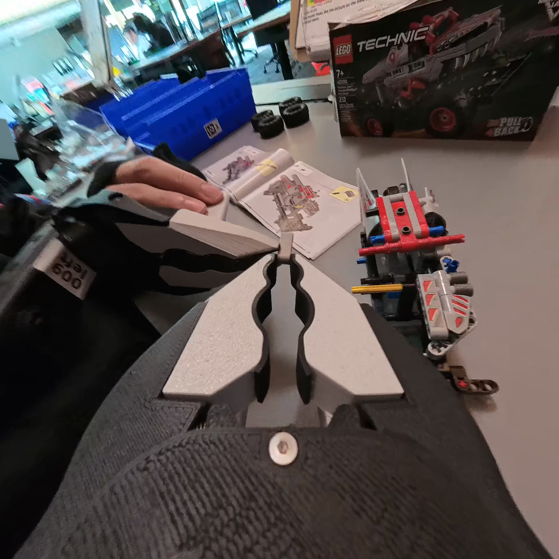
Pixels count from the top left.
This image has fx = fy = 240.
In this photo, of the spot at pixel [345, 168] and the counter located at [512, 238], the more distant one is the spot at pixel [345, 168].
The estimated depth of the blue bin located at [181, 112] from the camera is 53 centimetres.
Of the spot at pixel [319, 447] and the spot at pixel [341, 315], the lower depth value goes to the spot at pixel [319, 447].
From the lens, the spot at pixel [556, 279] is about 18 centimetres away.
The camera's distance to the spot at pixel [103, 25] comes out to 102 centimetres.
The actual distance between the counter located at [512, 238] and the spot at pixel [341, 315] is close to 23 centimetres.
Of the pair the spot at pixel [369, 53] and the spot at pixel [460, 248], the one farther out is the spot at pixel [369, 53].
